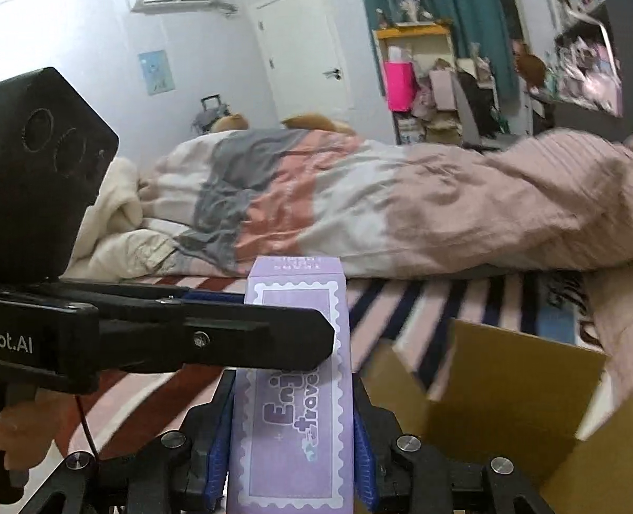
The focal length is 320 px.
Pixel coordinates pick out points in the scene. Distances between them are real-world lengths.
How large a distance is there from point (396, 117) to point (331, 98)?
2.710 ft

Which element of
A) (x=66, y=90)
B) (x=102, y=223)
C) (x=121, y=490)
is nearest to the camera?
(x=121, y=490)

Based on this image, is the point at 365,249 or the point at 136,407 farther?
the point at 365,249

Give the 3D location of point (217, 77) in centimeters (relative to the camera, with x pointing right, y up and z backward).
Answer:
(-87.8, 172.7, -262.6)

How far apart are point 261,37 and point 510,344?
3771mm

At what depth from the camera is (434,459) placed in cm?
6.4

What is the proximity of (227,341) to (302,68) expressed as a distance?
3.493m

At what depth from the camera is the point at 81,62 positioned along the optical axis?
1.584m

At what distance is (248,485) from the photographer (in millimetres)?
75

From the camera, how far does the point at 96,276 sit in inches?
27.23

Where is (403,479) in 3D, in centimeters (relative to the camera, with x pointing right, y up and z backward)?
(2.3, -5.3, -6.3)

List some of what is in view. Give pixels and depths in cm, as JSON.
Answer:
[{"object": "carton", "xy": [292, 413], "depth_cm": 8.8}, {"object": "open brown box", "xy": [518, 413], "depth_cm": 18.7}]

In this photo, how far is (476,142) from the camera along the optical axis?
1.635 m

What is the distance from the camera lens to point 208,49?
2.487 meters

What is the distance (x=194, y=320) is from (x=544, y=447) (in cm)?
27.3

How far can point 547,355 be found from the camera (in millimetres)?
173

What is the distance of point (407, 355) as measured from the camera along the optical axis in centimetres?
40.8

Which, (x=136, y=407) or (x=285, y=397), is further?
(x=136, y=407)
